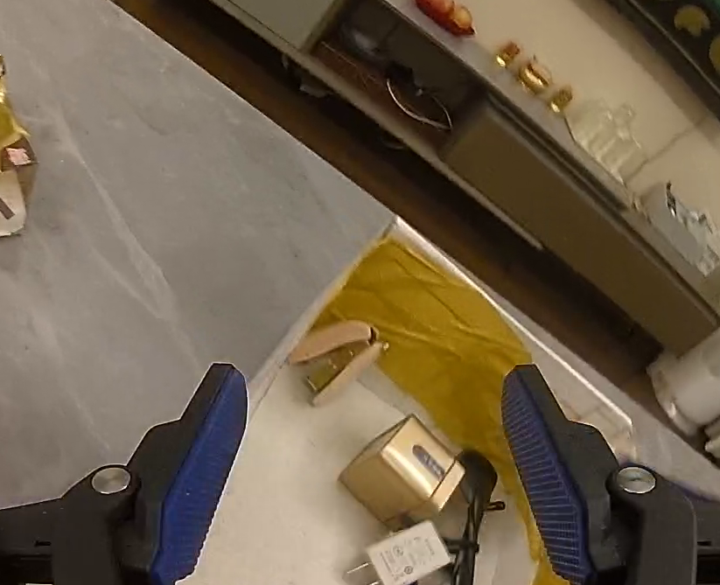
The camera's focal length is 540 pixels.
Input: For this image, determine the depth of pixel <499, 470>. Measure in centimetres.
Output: 38.4
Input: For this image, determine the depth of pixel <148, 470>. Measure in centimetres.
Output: 8.3
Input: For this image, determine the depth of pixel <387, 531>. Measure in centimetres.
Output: 31.6
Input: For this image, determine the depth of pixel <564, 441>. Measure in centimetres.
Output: 9.0
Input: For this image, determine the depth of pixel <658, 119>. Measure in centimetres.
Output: 158.1
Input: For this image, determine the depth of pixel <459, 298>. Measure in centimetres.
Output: 31.9
